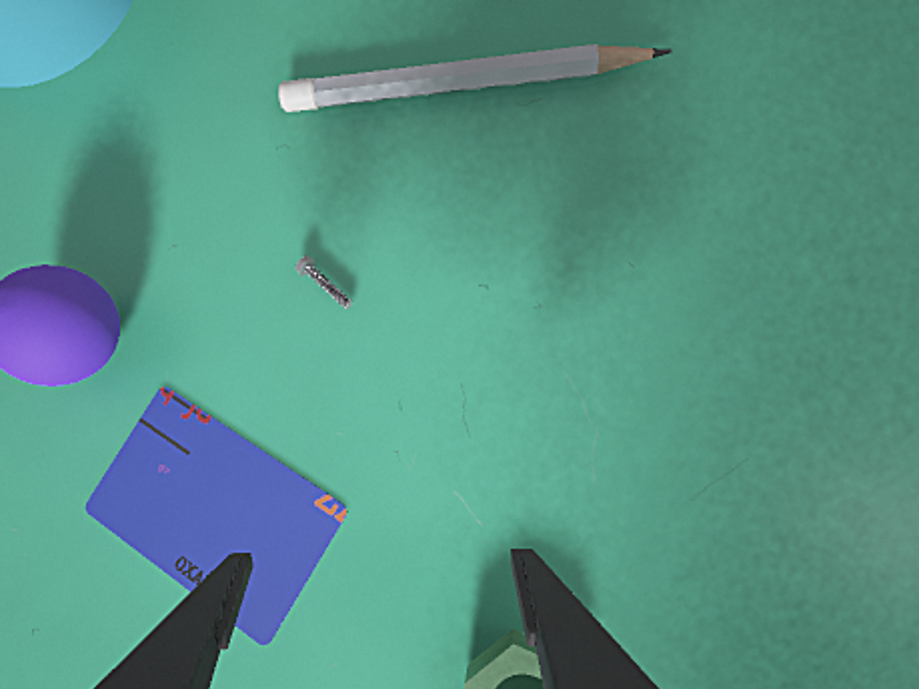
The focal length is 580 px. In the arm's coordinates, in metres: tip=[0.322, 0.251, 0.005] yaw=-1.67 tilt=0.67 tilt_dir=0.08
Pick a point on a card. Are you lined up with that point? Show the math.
Card: at (215, 507)
Going straight down, the gripper lands at: (409, 534)
Error right in the picture ≈ -0.069 m
Error up in the picture ≈ 0.009 m
Picture right, in the arm's axes = (cos(yaw), sin(yaw)) = (cos(-1.67), sin(-1.67)) = (-0.099, -0.995)
Picture up, in the arm's axes = (-sin(yaw), cos(yaw)) = (0.995, -0.099)
Move = error right × picture right + error up × picture up = -0.069 × (-0.099, -0.995) + 0.009 × (0.995, -0.099) = (0.016, 0.068) m
Target = tip + move = (0.322, 0.251) + (0.016, 0.068) = (0.338, 0.319) m
Length of the move = √(0.016² + 0.068²) = 0.070 m
Lined up (within 0.02 m)? 0.070 ≥ 0.02, so no
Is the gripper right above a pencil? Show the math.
Pencil: at (459, 75)
Going straight down, the gripper lands at: (409, 534)
Error right in the picture ≈ 0.023 m
Error up in the picture ≈ 0.162 m
Picture right, in the arm's axes = (cos(yaw), sin(yaw)) = (cos(-1.67), sin(-1.67)) = (-0.099, -0.995)
Picture up, in the arm's axes = (-sin(yaw), cos(yaw)) = (0.995, -0.099)
Move = error right × picture right + error up × picture up = 0.023 × (-0.099, -0.995) + 0.162 × (0.995, -0.099) = (0.159, -0.039) m
Target = tip + move = (0.322, 0.251) + (0.159, -0.039) = (0.481, 0.212) m
Length of the move = √(0.159² + (-0.039)²) = 0.164 m
Lined up (within 0.02 m)? 0.164 ≥ 0.02, so no
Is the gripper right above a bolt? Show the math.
Bolt: at (323, 281)
Going straight down, the gripper lands at: (409, 534)
Error right in the picture ≈ -0.029 m
Error up in the picture ≈ 0.089 m
Picture right, in the arm's axes = (cos(yaw), sin(yaw)) = (cos(-1.67), sin(-1.67)) = (-0.099, -0.995)
Picture up, in the arm's axes = (-sin(yaw), cos(yaw)) = (0.995, -0.099)
Move = error right × picture right + error up × picture up = -0.029 × (-0.099, -0.995) + 0.089 × (0.995, -0.099) = (0.091, 0.020) m
Target = tip + move = (0.322, 0.251) + (0.091, 0.020) = (0.413, 0.271) m
Length of the move = √(0.091² + 0.020²) = 0.093 m
Lined up (within 0.02 m)? 0.093 ≥ 0.02, so no
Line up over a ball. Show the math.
Ball: at (49, 325)
Going straight down, the gripper lands at: (409, 534)
Error right in the picture ≈ -0.110 m
Error up in the picture ≈ 0.069 m
Picture right, in the arm's axes = (cos(yaw), sin(yaw)) = (cos(-1.67), sin(-1.67)) = (-0.099, -0.995)
Picture up, in the arm's axes = (-sin(yaw), cos(yaw)) = (0.995, -0.099)
Move = error right × picture right + error up × picture up = -0.110 × (-0.099, -0.995) + 0.069 × (0.995, -0.099) = (0.080, 0.103) m
Target = tip + move = (0.322, 0.251) + (0.080, 0.103) = (0.402, 0.354) m
Length of the move = √(0.080² + 0.103²) = 0.130 m
Lined up before moving (within 0.02 m)? 0.130 ≥ 0.02, so no
